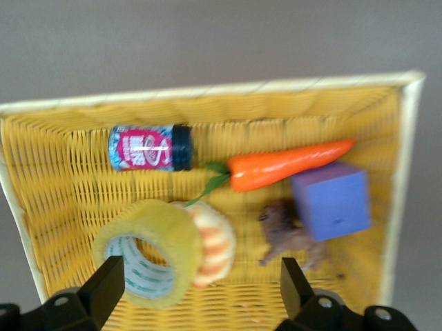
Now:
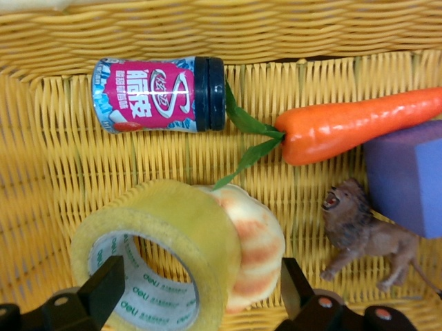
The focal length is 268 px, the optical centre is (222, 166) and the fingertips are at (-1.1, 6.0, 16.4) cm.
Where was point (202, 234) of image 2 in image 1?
[175, 237]
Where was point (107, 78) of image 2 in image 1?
[118, 142]
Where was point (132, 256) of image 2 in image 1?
[132, 248]
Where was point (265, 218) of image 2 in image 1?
[221, 225]
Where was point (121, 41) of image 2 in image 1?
[126, 116]
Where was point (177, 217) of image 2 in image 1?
[160, 227]
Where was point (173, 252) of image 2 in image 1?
[157, 248]
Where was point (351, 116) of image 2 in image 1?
[274, 162]
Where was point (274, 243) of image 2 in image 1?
[226, 241]
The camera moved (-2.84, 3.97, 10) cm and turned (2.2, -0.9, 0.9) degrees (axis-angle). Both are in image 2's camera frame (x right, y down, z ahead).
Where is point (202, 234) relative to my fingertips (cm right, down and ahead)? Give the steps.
In image 1: (175, 237)
Lens distortion: small
Without the rotation = (175, 237) rotated by (-2.2, 0.9, -0.9) degrees = (180, 249)
Shift in x = 180 − 202 = -22 px
Pixels from centre = 180 − 222 = -42 px
Depth = (focal length × move right − pixels from centre × move ahead) / shift = (268 × (-2.84) − (-42) × 10) / (-22) = (-761.12 − (-420)) / (-22) = -341.12 / (-22) = 15.5 cm
Right of the camera = (x − centre x) × depth / focal length = (202 − 222) × 15.5 / 268 = -1.2 cm
Down from the camera = (y − centre y) × depth / focal length = (234 − 166) × 15.5 / 268 = 3.9 cm
Offset = (right, down, depth) − fingertips = (-1.2, 3.9, 15.5) − (-1.1, 6.0, 16.4) = (-0.1, -2.1, -0.9) cm
Between the fingers? no
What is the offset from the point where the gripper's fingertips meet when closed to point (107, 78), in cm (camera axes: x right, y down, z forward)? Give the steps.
In image 1: (118, 142)
Lens distortion: small
Without the rotation = (118, 142) rotated by (-2.2, 0.9, -0.9) degrees = (123, 154)
Shift in y = 154 − 78 = 76 px
Pixels from centre = 154 − 166 = -12 px
Depth = (focal length × move down − pixels from centre × move ahead) / shift = (268 × 3.97 − (-12) × 10) / 76 = (1063.96 − (-120)) / 76 = 1183.96 / 76 = 15.6 cm
Right of the camera = (x − centre x) × depth / focal length = (107 − 222) × 15.6 / 268 = -6.7 cm
Down from the camera = (y − centre y) × depth / focal length = (78 − 166) × 15.6 / 268 = -5.1 cm
Offset = (right, down, depth) − fingertips = (-6.7, -5.1, 15.6) − (-1.1, 6.0, 16.4) = (-5.6, -11.1, -0.8) cm
Between the fingers? no
